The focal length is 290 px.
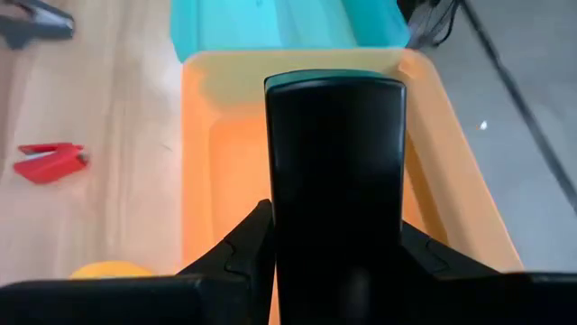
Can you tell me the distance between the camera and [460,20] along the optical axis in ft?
5.681

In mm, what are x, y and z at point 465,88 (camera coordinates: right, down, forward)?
(895, -382, 1499)

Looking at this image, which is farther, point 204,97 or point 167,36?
point 167,36

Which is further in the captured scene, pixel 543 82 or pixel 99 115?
pixel 543 82

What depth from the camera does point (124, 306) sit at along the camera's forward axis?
36mm

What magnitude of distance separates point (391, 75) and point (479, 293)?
0.226m

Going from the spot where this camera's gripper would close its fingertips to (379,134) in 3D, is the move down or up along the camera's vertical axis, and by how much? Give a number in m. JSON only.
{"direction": "up", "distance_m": 0.025}

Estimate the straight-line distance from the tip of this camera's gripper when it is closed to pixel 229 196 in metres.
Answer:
0.127

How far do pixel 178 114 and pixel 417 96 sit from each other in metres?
0.203

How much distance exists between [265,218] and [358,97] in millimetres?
46

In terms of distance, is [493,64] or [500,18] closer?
[493,64]

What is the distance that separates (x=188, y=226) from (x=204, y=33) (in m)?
0.193

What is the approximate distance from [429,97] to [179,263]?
22.7 cm

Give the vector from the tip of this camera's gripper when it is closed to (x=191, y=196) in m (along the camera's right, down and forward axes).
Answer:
(-0.086, 0.006, 0.110)

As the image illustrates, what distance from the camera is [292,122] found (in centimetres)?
6.7

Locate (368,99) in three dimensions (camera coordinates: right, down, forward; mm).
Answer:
(17, -14, 66)

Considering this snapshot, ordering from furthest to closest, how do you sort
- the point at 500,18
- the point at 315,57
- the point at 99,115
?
the point at 500,18 → the point at 99,115 → the point at 315,57

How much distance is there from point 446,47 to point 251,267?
1.889 m

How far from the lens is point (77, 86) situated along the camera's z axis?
0.247 metres

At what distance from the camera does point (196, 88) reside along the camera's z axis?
207 millimetres

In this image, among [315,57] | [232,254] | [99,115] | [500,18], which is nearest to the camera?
[232,254]

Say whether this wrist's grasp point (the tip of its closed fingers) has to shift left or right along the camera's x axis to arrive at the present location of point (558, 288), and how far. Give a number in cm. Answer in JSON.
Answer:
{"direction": "right", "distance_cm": 2.3}

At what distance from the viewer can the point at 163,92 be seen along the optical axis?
256 mm

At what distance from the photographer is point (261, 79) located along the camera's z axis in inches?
8.83

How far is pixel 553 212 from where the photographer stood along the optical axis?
1250mm

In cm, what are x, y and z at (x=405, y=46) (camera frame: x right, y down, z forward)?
(9.3, -9.5, 23.9)

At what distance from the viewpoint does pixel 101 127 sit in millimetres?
234
